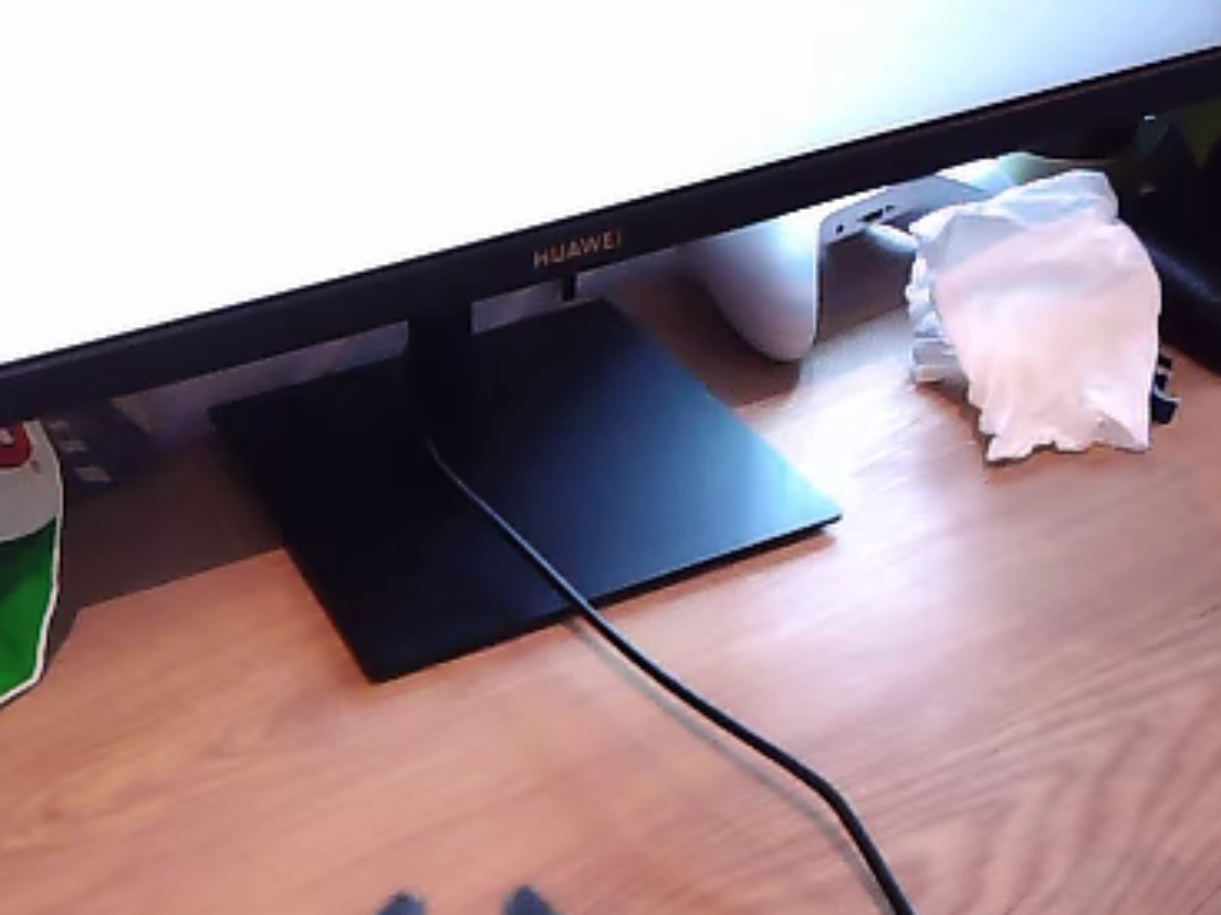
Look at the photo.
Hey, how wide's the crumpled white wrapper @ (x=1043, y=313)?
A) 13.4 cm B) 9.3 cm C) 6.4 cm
B
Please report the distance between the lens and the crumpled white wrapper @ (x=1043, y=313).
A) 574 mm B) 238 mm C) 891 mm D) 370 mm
A
